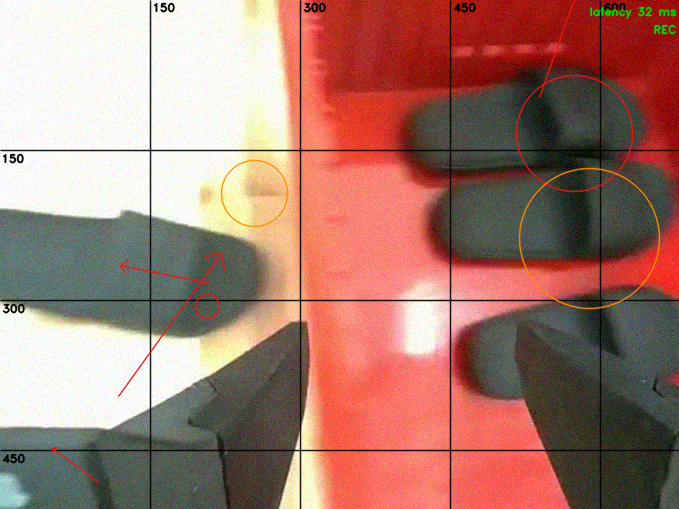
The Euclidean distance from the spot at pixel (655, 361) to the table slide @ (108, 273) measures 46.2 centimeters.
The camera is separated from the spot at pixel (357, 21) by 38.1 centimeters.
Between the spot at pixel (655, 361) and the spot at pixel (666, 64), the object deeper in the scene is the spot at pixel (666, 64).
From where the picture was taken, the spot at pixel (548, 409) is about 8.8 centimeters away.
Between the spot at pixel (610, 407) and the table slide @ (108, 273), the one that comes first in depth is the spot at pixel (610, 407).
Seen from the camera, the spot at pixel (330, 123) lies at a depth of 46.9 centimeters.
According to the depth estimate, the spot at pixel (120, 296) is 36.0 centimeters from the camera.
